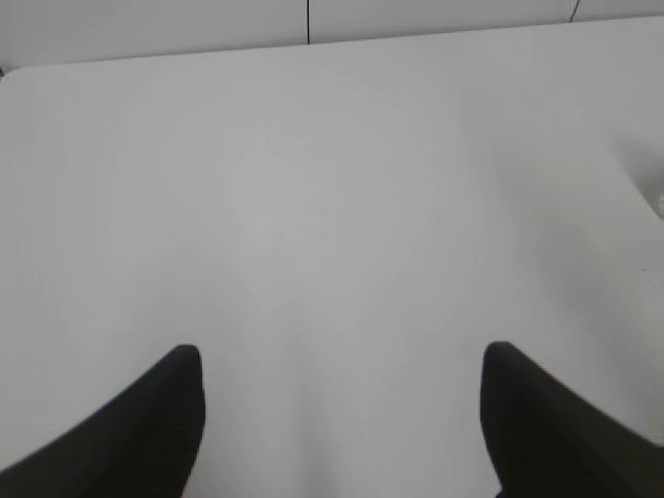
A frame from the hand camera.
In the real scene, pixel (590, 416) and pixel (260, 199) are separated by 42.4 cm, point to point.
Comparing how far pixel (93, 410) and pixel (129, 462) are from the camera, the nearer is pixel (129, 462).
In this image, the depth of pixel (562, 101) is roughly 58.3 cm.
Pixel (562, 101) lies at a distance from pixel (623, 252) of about 22.1 cm.
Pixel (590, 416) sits 8.5 cm from the camera.
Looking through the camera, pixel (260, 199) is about 48.9 cm away.
